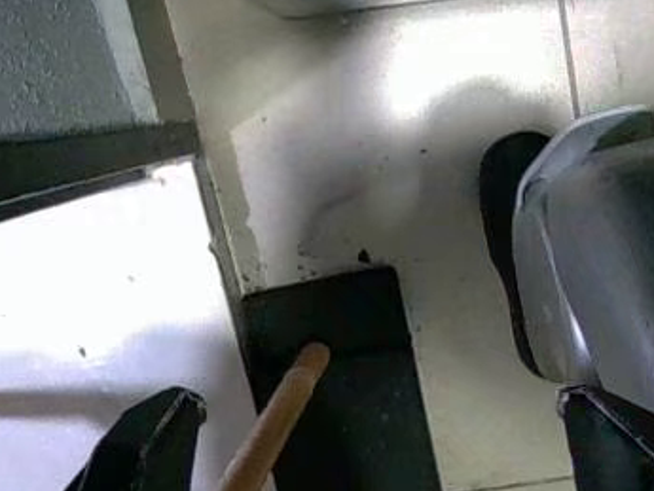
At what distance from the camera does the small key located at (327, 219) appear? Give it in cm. not in the image
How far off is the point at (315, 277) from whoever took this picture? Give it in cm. approximately 64.3 cm
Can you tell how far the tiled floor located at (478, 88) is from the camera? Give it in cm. approximately 60.0 cm
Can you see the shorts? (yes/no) no
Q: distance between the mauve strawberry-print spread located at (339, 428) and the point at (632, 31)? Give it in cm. not in frame
